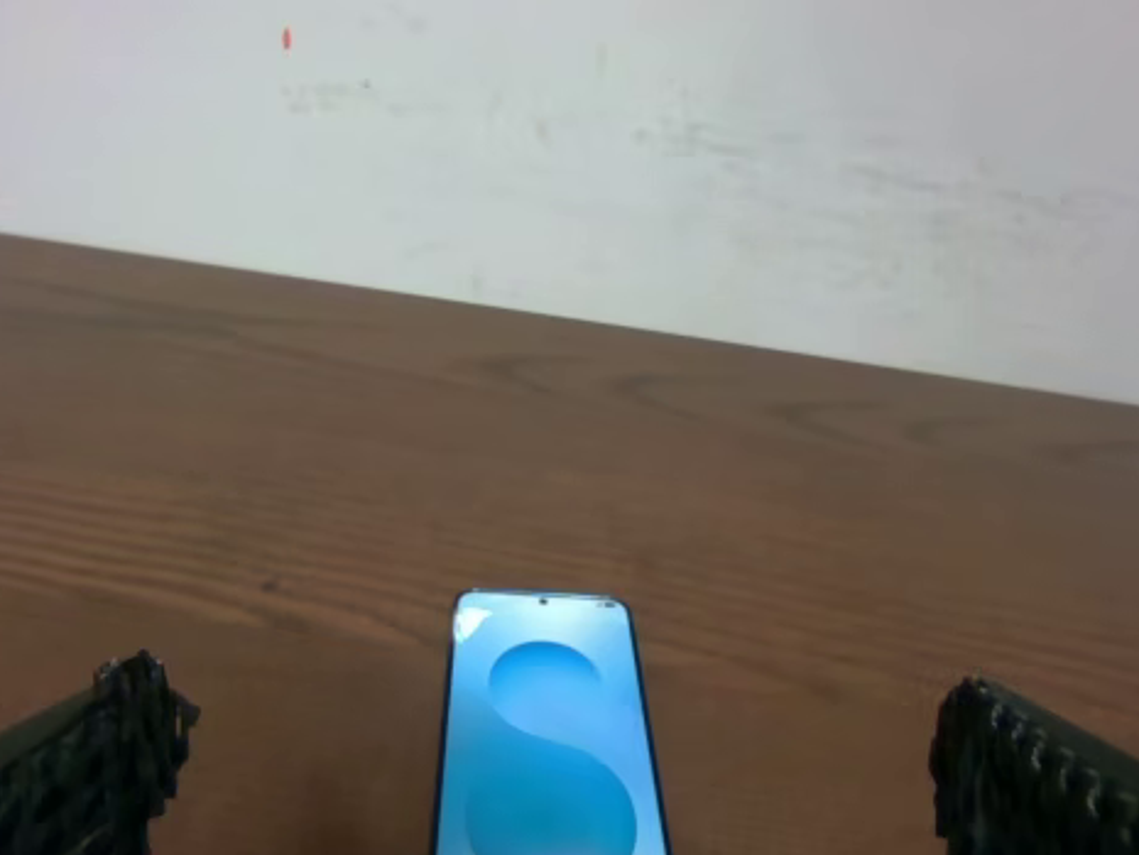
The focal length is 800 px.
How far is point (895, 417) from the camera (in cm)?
55.5
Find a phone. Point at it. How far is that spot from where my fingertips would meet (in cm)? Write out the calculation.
Where the fingertips would meet: at (549, 723), depth ~ 9.5 cm
Phone: at (547, 809), depth ~ 25.8 cm
Ahead = object depth - fingertip depth = 25.8 - 9.5 = 16.3 cm
Right of the fingertips ~ -0.2 cm
Down from the fingertips ~ 8.6 cm
Distance = sqrt(ahead**2 + right**2 + down**2) = sqrt(16.3**2 + (-0.2)**2 + 8.6**2) = 18.4 cm
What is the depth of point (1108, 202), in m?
0.561
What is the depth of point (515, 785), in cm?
26.3
